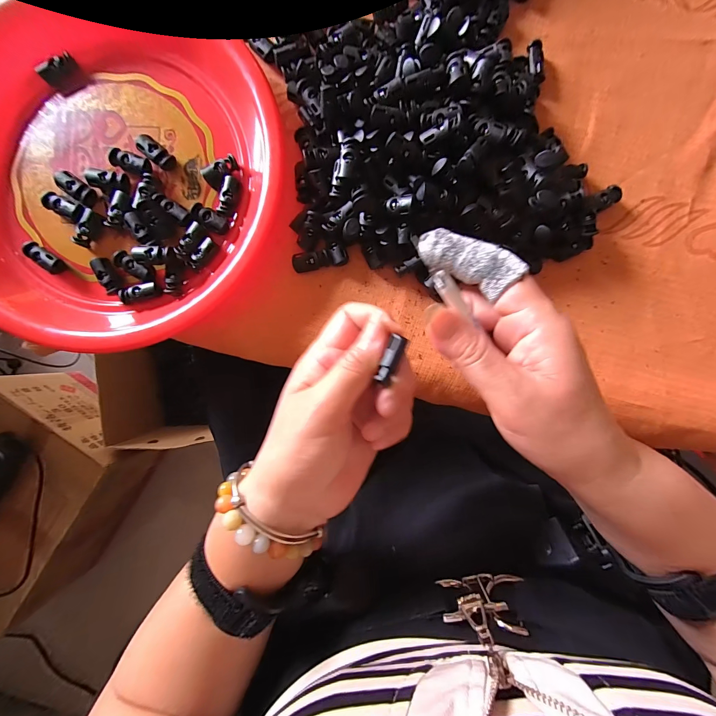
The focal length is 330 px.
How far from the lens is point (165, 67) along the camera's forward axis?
0.252 m

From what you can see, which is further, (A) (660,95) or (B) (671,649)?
(A) (660,95)

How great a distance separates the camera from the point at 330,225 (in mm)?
233

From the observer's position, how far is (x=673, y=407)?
0.808ft

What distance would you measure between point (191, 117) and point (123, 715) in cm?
39.6

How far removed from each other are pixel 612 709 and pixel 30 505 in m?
0.788

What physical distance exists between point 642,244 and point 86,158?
42.8 cm

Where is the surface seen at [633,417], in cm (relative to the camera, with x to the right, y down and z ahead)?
(20.8, 4.5, 24.7)

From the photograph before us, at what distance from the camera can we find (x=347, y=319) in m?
0.190

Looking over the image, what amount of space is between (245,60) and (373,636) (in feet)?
1.282

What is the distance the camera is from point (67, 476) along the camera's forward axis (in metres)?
0.556

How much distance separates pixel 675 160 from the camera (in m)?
0.247

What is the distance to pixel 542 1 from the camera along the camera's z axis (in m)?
0.249

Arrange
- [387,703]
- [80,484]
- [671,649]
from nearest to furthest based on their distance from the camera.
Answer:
[387,703]
[671,649]
[80,484]

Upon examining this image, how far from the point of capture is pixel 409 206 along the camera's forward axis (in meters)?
0.218

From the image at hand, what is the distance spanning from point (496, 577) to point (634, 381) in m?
0.176

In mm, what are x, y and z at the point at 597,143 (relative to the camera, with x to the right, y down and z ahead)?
(181, -163, 248)

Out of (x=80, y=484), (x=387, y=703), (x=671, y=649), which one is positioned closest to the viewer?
(x=387, y=703)

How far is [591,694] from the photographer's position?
130 millimetres

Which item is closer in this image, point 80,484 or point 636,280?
point 636,280

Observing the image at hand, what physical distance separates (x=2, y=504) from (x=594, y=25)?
3.195 feet

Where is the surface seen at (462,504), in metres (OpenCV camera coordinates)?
(0.086, 0.122, 0.272)
